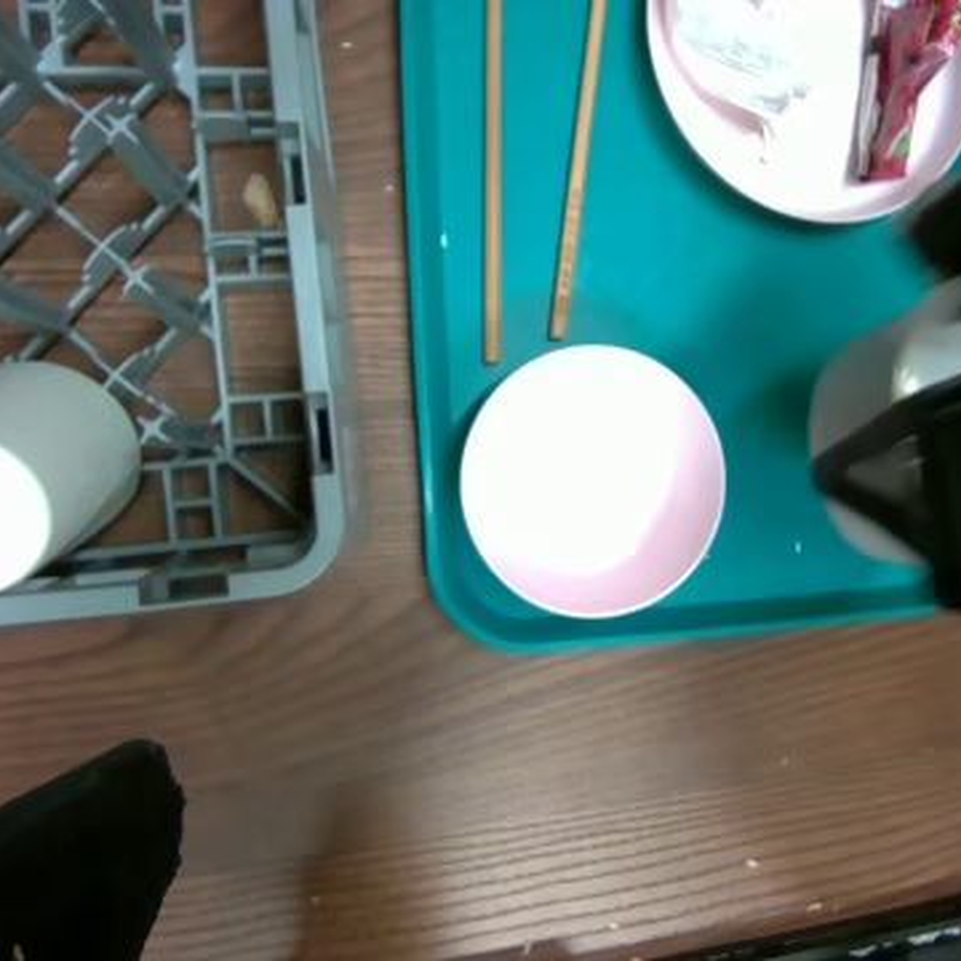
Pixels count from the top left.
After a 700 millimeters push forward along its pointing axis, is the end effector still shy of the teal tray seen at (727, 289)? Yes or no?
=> no
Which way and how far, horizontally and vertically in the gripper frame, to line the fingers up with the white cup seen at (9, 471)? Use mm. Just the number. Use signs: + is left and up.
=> +184, -44
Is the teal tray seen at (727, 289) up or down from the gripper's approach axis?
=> down
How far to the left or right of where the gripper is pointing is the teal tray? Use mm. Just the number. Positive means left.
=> -67
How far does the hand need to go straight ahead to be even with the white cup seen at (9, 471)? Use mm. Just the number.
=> 174
